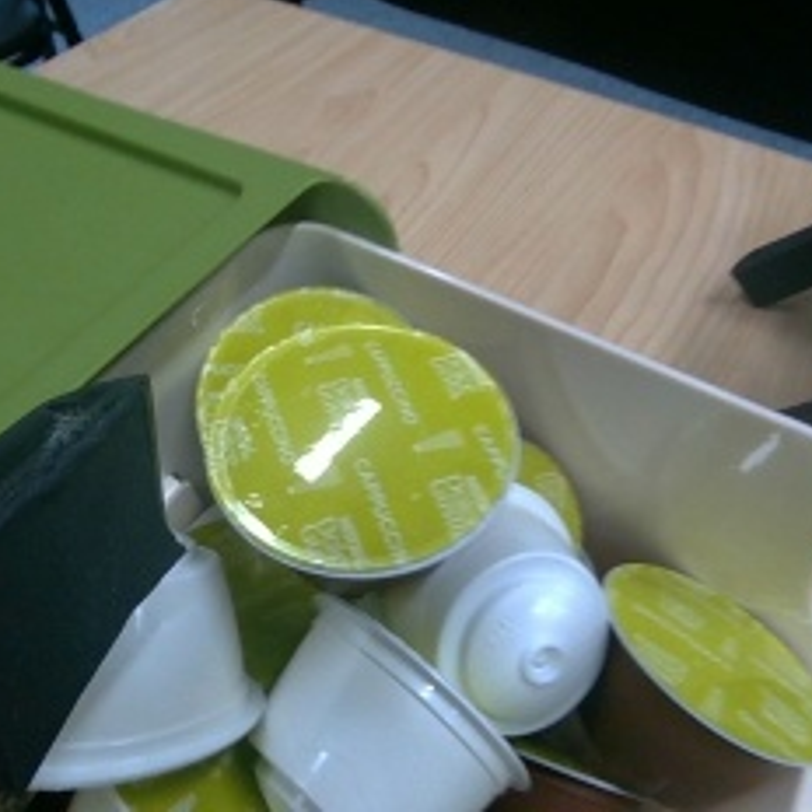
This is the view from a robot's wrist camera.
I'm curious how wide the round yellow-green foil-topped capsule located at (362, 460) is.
About 5.1 cm across.
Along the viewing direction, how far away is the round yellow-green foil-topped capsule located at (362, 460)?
That's 12.4 cm.
